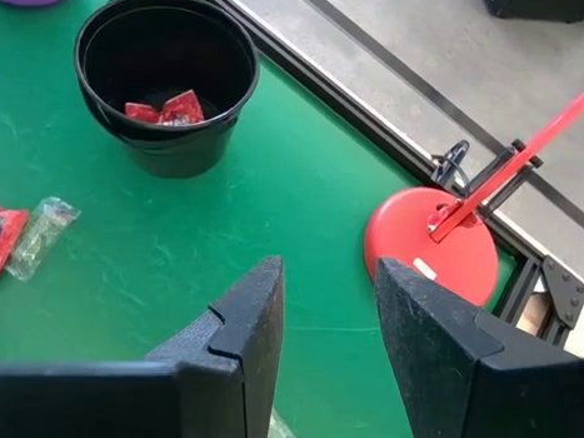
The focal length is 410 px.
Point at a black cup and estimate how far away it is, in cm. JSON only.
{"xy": [164, 80], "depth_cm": 43.6}
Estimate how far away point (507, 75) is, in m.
1.941
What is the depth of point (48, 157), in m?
0.395
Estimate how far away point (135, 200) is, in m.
0.399
